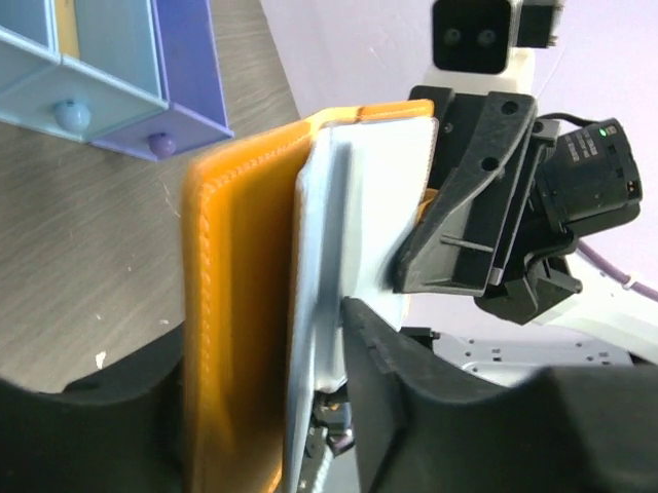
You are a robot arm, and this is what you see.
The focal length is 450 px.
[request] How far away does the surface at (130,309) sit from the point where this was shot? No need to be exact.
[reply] 30 centimeters
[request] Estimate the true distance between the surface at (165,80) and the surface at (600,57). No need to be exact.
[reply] 59 centimeters
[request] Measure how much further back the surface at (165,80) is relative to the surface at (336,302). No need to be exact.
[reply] 13 centimeters
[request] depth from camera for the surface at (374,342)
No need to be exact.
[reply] 10 centimeters
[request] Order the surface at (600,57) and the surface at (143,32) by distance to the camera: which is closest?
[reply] the surface at (143,32)
